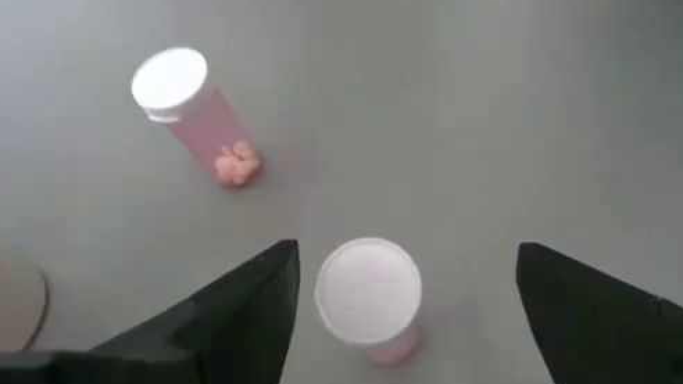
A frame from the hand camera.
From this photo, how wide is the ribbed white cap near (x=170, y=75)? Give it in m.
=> 0.025 m
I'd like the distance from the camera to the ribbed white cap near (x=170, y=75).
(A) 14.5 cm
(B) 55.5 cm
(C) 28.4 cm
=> A
